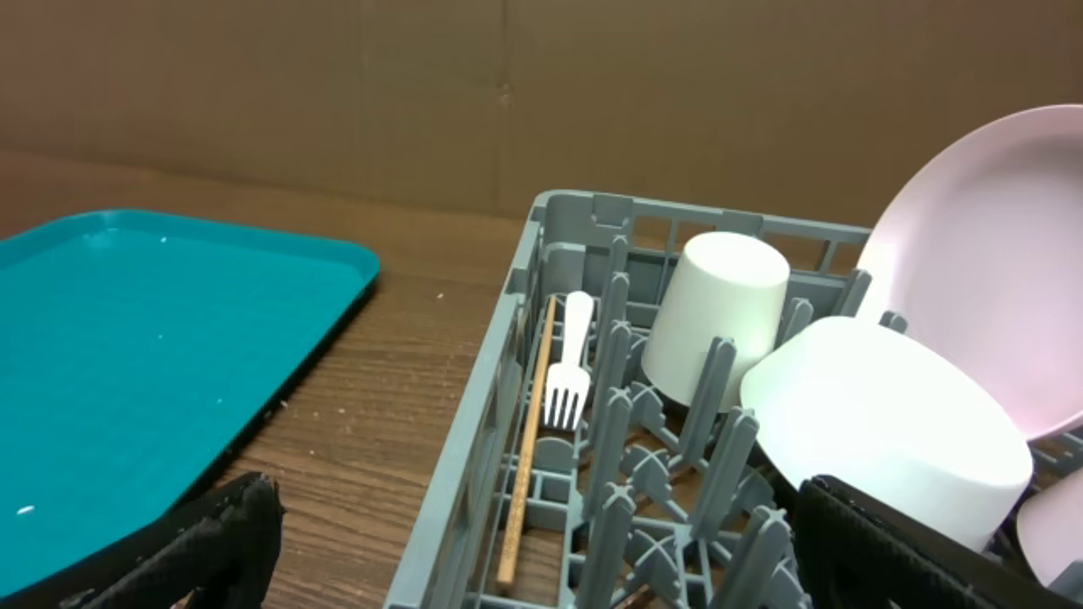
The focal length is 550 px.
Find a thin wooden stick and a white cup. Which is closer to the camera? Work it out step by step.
Thin wooden stick: at (516, 513), depth: about 25.9 cm
White cup: at (723, 298), depth: about 28.6 cm
Comparison: 25.9 < 28.6
Answer: thin wooden stick
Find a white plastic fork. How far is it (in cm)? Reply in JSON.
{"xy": [566, 379], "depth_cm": 32.2}
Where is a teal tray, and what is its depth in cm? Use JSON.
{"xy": [171, 313], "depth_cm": 40.3}
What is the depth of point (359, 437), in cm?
31.8
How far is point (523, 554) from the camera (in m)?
0.263
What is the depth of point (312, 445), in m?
0.310
